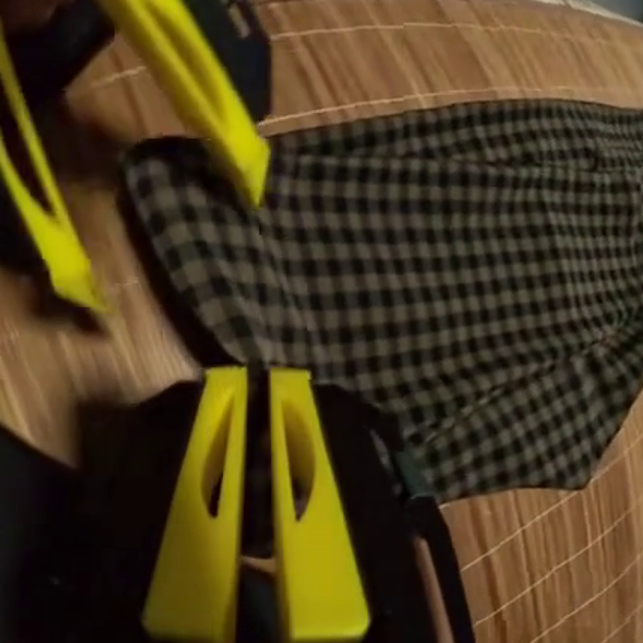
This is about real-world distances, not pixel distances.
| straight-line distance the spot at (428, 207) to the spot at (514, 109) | 6 inches |
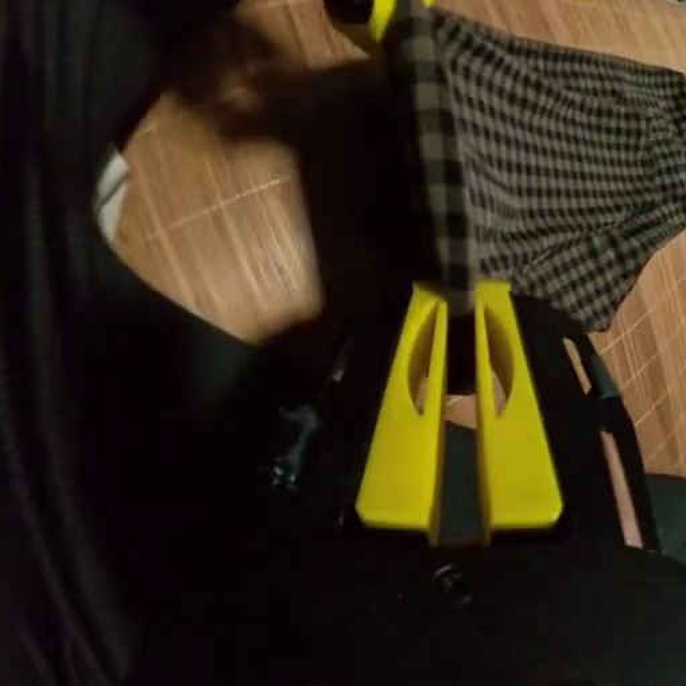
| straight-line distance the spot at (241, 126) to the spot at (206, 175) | 2 inches |
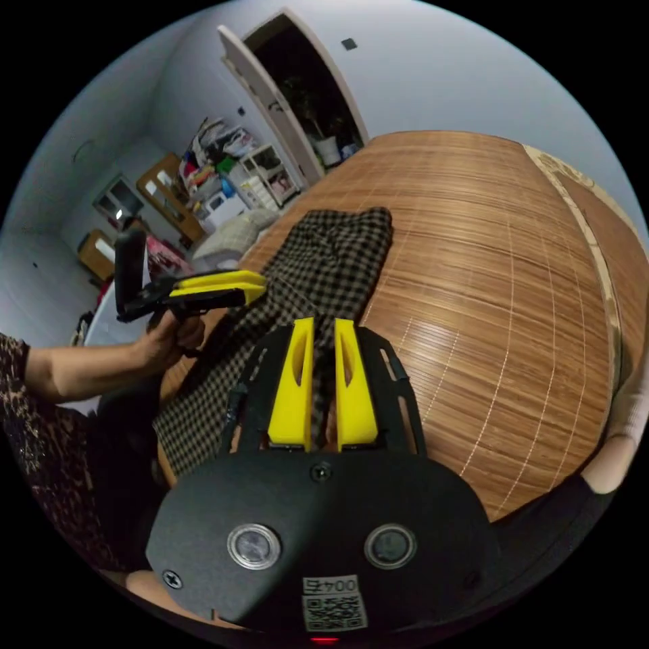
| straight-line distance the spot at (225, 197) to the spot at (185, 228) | 99 inches |
